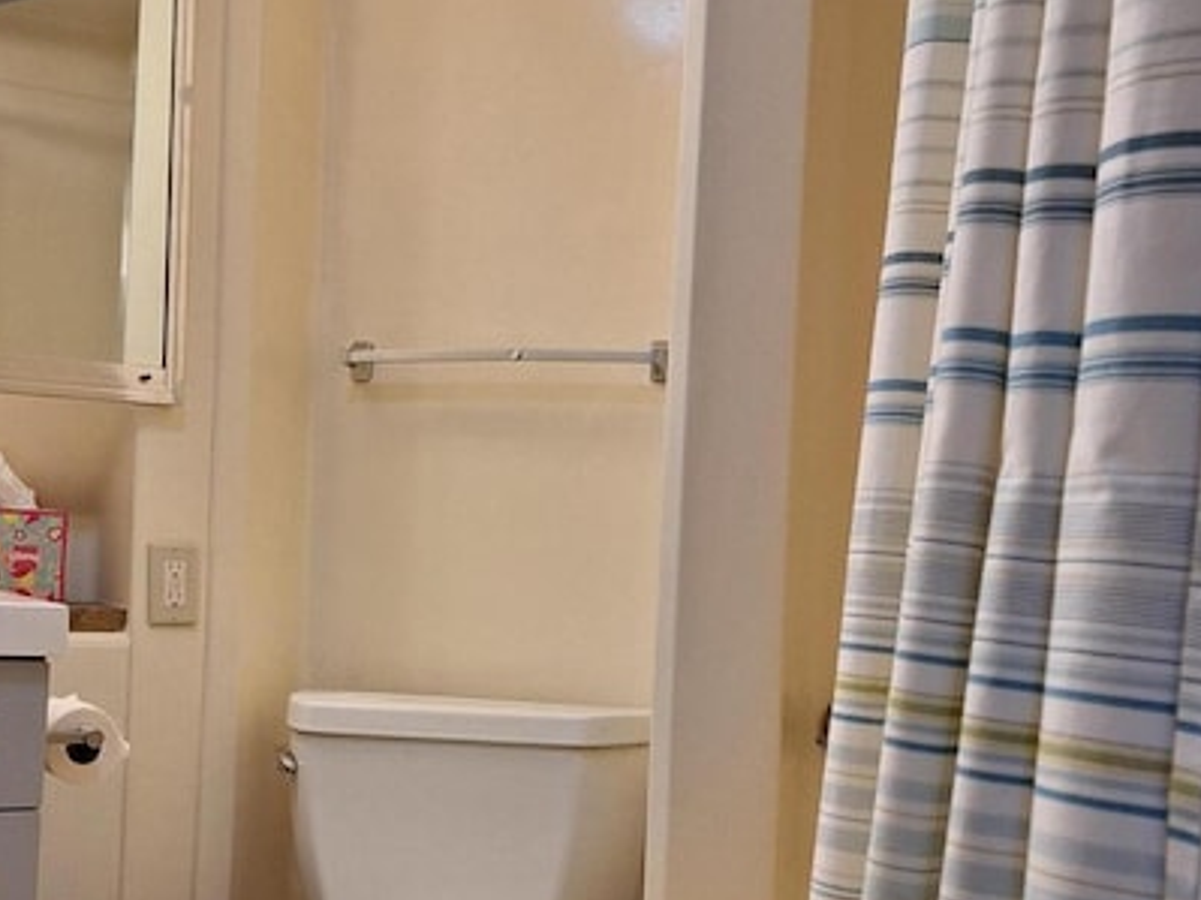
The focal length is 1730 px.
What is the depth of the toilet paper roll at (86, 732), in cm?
206.1
